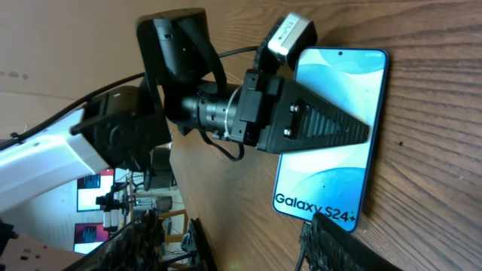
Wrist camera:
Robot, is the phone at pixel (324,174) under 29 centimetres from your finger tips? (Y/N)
Y.
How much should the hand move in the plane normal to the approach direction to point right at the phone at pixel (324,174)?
Right by 7.9 centimetres / down by 5.8 centimetres.
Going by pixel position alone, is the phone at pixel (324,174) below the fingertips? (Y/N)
N.
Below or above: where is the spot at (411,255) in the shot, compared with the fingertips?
Below.
